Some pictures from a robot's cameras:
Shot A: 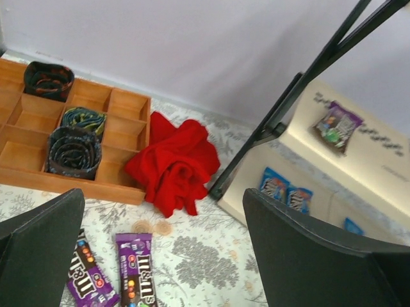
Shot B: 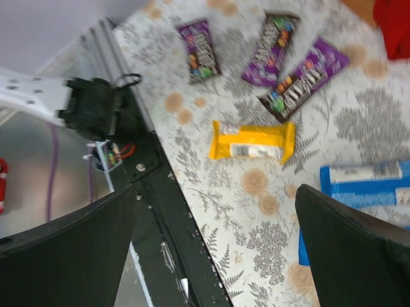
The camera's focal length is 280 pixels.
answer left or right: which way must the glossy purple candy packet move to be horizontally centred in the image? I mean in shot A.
right
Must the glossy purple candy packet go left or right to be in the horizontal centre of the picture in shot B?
left
